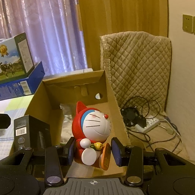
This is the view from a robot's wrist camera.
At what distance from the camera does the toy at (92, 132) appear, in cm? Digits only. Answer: 12.4
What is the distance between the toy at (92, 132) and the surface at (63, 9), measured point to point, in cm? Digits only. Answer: 149.9
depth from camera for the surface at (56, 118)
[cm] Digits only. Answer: 45.6
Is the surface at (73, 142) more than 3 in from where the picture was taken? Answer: Yep
